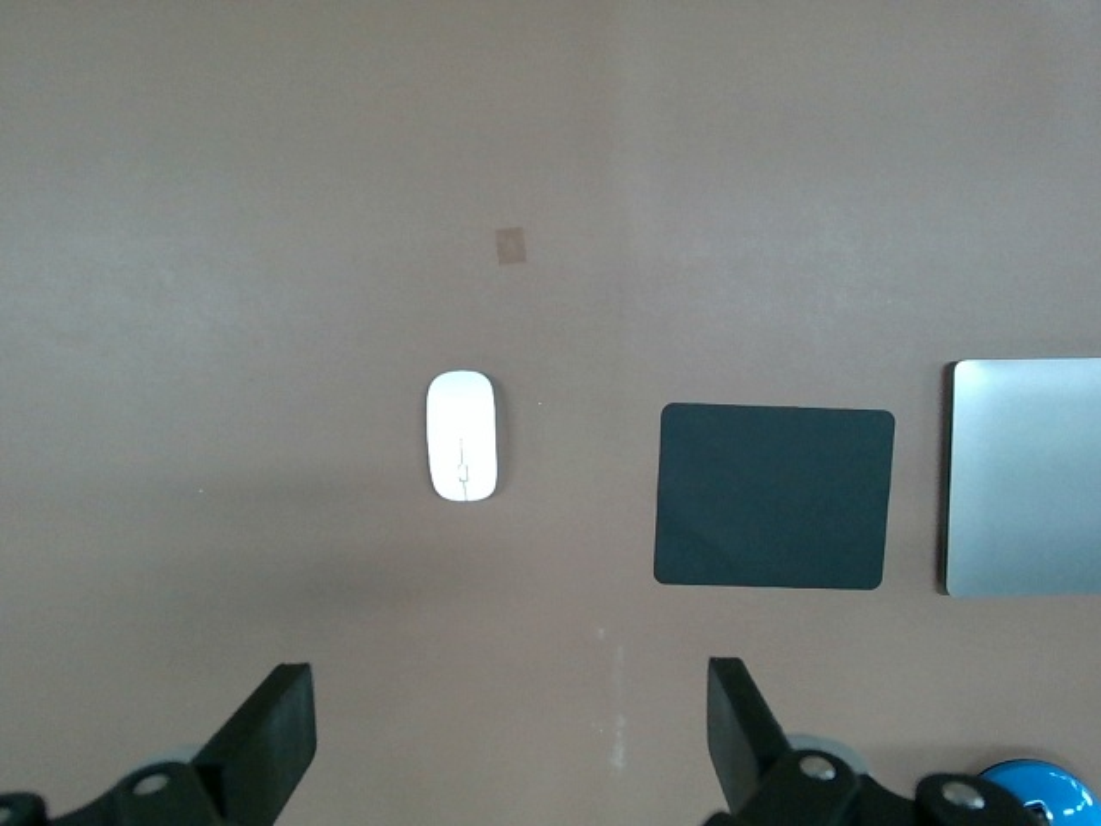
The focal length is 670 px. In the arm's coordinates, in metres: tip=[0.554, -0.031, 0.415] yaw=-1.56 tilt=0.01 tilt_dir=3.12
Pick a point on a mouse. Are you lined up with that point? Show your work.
Mouse: pixel (460, 417)
Where the gripper would land: (545, 442)
Error right in the picture ~ -0.073 m
Error up in the picture ~ 0.025 m
Picture right, in the arm's axes = (cos(yaw), sin(yaw)) = (cos(-1.56), sin(-1.56)) = (0.011, -1.000)
Picture up, in the arm's axes = (-sin(yaw), cos(yaw)) = (1.000, 0.011)
Move = error right * picture right + error up * picture up = -0.073 * (0.011, -1.000) + 0.025 * (1.000, 0.011) = (0.024, 0.073) m
New position = tip + move = (0.554, -0.031) + (0.024, 0.073) = (0.578, 0.042) m
Distance to move = sqrt(0.024**2 + 0.073**2) = 0.077 m
Lined up (within 0.02 m)? 0.077 >= 0.02, so no
